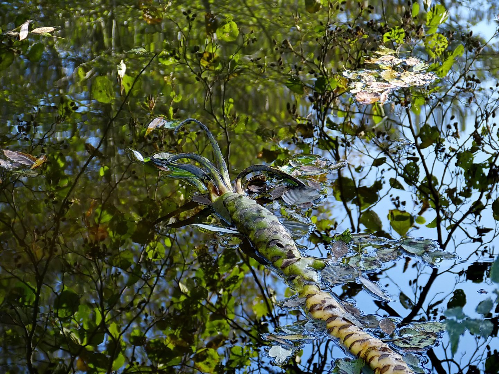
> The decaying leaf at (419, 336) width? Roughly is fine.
It measures about 0.04 meters.
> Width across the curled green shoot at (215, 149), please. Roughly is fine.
Something like 0.01 meters.
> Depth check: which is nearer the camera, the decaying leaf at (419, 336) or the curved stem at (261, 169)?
The decaying leaf is closest.
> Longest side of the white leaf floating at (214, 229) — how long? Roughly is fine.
Around 0.08 meters long.
